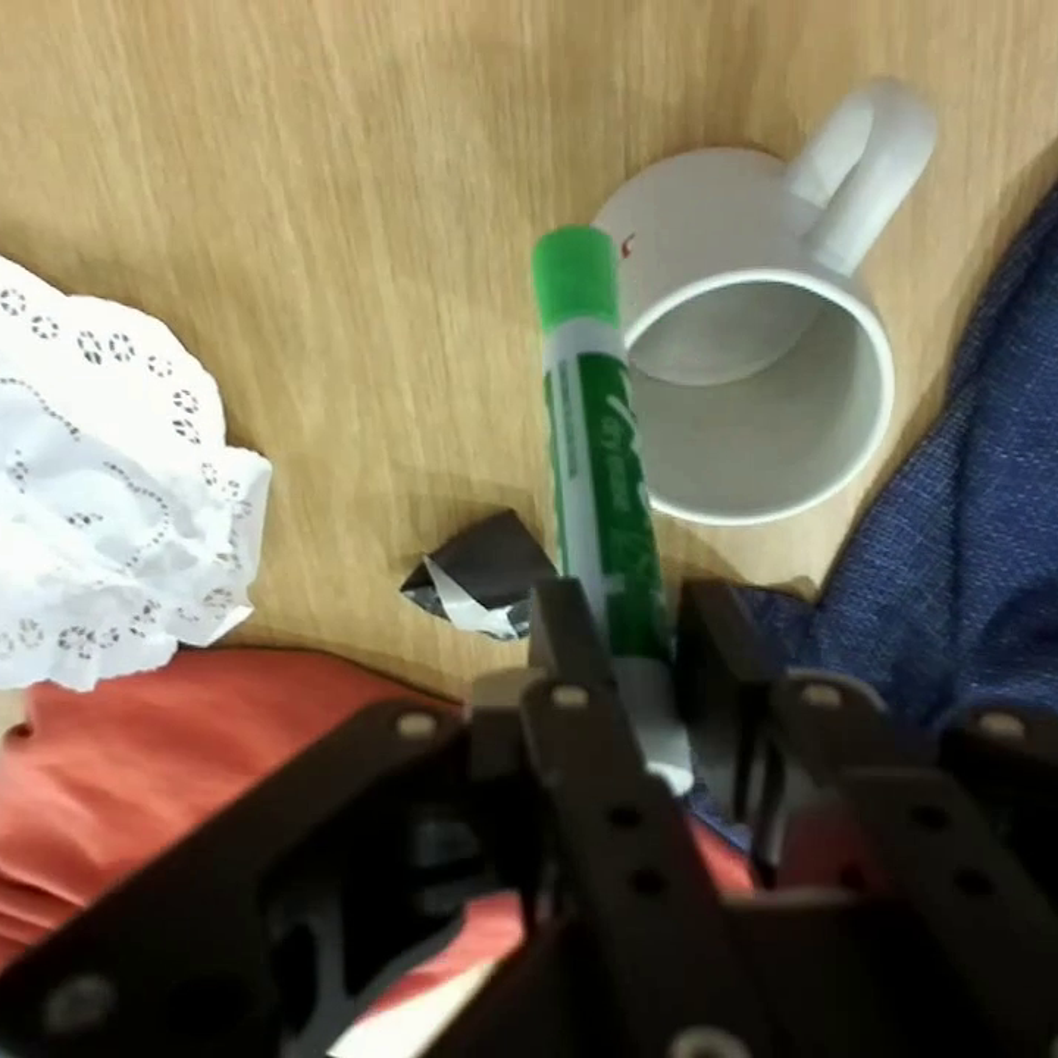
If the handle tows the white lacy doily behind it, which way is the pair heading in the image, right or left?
right
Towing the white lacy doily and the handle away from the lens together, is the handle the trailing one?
yes
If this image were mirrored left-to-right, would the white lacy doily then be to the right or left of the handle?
right
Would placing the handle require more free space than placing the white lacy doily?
no
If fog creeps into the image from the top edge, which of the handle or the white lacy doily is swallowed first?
the handle
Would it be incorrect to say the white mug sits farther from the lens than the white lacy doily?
yes
